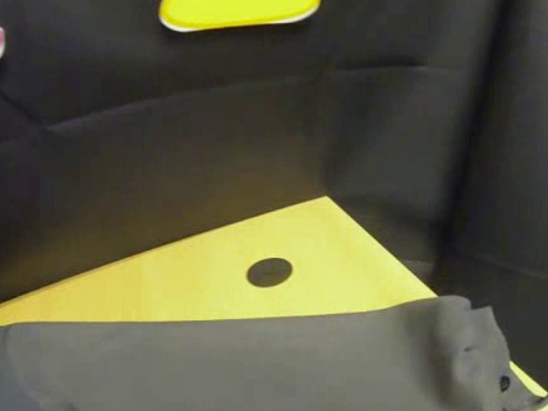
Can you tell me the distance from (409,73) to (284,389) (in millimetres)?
454

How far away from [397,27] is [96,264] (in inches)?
19.53

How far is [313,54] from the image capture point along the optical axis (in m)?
0.446

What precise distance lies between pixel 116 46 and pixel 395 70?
0.340 m

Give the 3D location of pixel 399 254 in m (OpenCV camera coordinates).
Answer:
(0.208, 0.092, 0.654)

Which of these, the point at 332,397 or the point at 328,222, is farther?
the point at 328,222

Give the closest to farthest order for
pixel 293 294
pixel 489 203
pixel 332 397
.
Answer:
pixel 332 397 < pixel 293 294 < pixel 489 203

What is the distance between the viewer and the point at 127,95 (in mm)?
393

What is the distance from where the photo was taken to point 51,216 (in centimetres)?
42.5

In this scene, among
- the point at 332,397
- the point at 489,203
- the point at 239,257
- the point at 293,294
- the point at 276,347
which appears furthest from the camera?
the point at 489,203

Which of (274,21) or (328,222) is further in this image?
(328,222)

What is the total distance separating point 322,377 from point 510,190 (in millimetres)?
424

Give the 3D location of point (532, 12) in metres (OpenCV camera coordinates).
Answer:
(0.317, -0.319, 0.419)

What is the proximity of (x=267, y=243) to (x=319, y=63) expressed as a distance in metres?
0.248

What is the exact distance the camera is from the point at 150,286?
43.9cm

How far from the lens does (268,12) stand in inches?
15.59

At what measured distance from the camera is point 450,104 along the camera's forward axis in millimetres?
535

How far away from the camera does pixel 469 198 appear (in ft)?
1.898

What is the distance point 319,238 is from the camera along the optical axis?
48.2 cm

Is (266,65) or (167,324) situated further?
(266,65)

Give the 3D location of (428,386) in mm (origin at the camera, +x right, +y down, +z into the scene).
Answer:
(111, 155, 264)

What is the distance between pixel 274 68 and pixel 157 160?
169mm

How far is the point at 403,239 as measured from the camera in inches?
25.17
